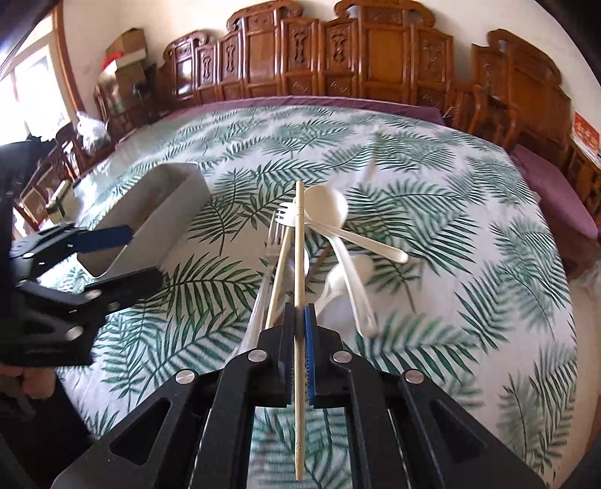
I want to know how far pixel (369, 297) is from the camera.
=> about 7.8 inches
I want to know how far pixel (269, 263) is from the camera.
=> about 9.1 inches
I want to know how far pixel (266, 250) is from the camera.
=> about 9.5 inches
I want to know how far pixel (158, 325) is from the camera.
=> about 7.8 inches
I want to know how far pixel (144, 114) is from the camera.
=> about 50.0 inches
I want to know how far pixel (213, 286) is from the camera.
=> about 8.7 inches
